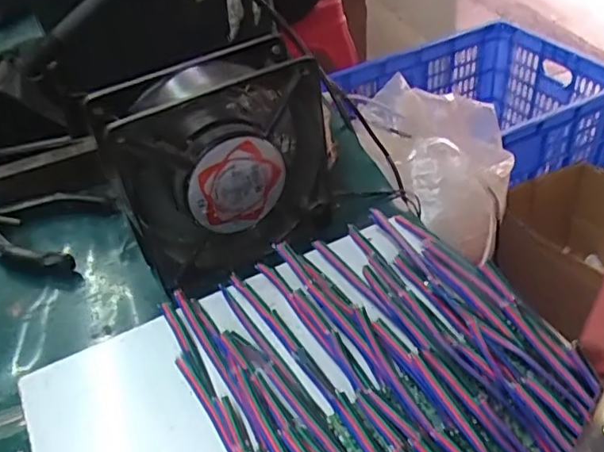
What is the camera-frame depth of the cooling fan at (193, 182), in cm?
35.7
